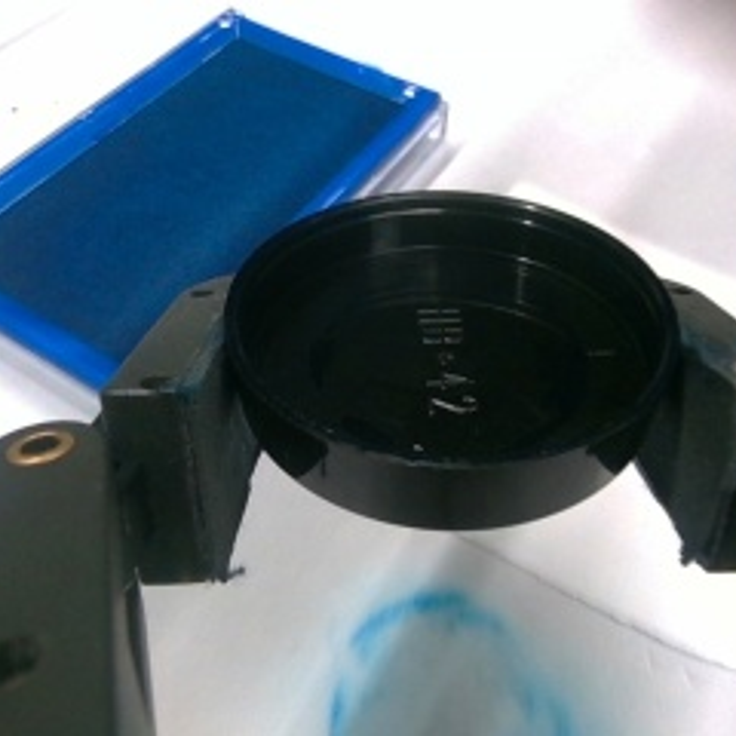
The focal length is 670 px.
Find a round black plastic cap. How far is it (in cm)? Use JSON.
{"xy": [452, 326], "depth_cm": 10.9}
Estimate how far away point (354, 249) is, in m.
0.112
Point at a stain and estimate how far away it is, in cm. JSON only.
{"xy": [440, 676], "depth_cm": 13.0}
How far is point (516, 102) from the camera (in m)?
0.232
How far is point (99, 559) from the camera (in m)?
0.058
